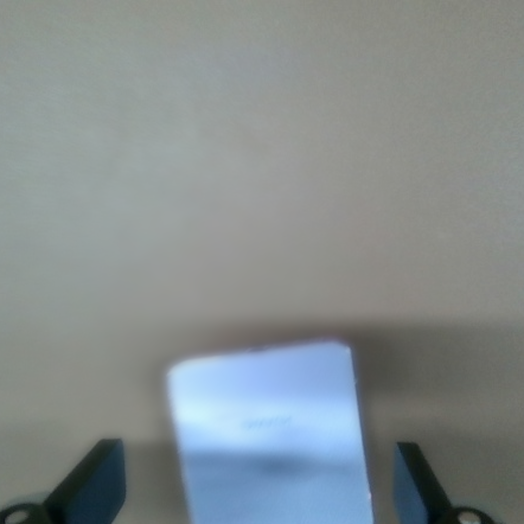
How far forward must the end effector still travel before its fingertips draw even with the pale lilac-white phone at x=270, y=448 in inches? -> 0.6 in
